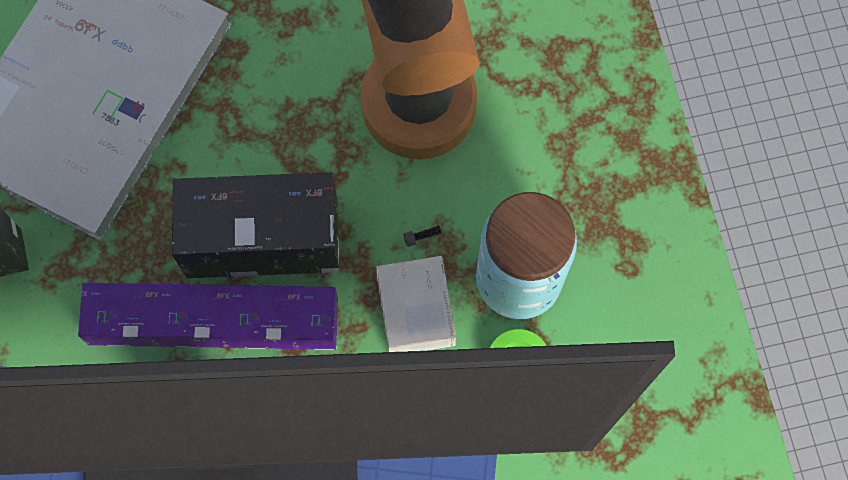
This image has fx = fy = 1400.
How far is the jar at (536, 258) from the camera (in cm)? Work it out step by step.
Actual span ≈ 7.0 cm
Endpoints: (481, 242), (569, 268)
Apparent span = √((569 - 481)² + (268 - 242)²) = 92 px
Depth = focal length · actual span / apparent span = 1400 · 7.0 / 92 = 106.5 cm
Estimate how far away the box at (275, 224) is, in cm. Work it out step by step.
Actual span ≈ 13.1 cm
Endpoints: (172, 228), (337, 222)
Apparent span = √((337 - 172)² + (228 - 222)²) = 165 px
Depth = focal length · actual span / apparent span = 1400 · 13.1 / 165 = 111.2 cm
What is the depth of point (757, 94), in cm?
224.9
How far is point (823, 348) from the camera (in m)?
2.13
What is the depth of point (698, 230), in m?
1.20
